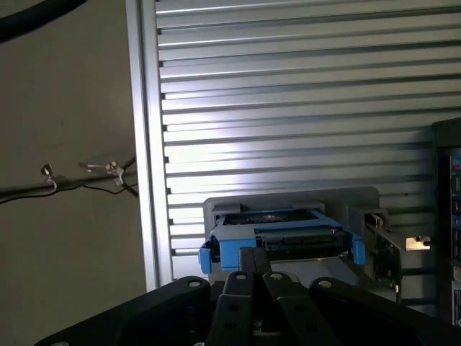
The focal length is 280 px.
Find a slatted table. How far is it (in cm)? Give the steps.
Pixel: (288, 86)
Edge pixels: (163, 135), (431, 135)
Span in pixels = 431 - 163 = 268 px
Physical span ≈ 33.4 cm
Depth = focal length · physical span / span in pixels = 280 · 33.4 / 268 = 34.9 cm
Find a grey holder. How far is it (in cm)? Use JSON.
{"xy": [288, 196], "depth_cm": 34.9}
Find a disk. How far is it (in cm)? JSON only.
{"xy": [281, 244], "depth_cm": 20.4}
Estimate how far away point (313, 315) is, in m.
0.080
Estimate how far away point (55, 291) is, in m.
1.276
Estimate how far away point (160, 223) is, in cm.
36.8
